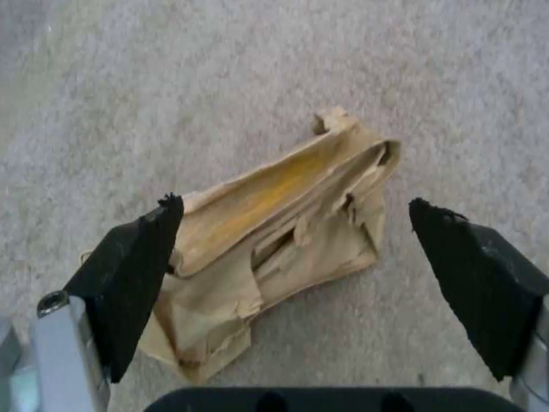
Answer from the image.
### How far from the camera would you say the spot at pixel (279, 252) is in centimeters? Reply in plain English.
Somewhere near 14.9 centimetres.

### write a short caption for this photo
crumpled brown paper between two gripper fingers

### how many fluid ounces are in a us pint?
16 fluid ounces

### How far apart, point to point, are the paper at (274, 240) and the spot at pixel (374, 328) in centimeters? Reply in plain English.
About 7.6 centimetres, straight-line.

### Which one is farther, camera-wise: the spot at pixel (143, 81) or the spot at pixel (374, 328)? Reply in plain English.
The spot at pixel (143, 81) is further away.

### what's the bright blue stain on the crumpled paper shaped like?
the stain is yellow, not blue, and it's a long streak

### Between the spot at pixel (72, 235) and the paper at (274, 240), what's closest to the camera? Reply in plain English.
The paper at (274, 240) sits closer.

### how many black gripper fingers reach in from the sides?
two

